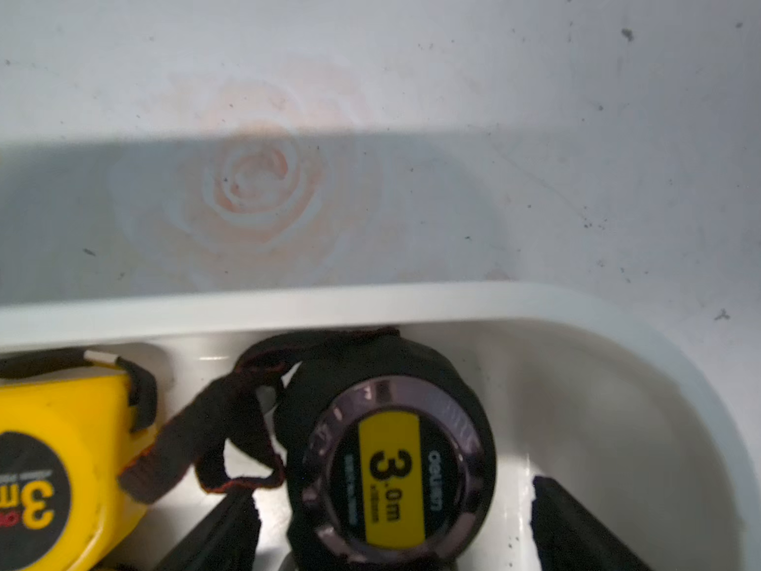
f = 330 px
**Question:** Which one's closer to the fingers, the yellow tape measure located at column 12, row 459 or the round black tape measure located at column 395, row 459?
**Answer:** From the fingertips, the nearer of the yellow tape measure located at column 12, row 459 and the round black tape measure located at column 395, row 459 is the round black tape measure.

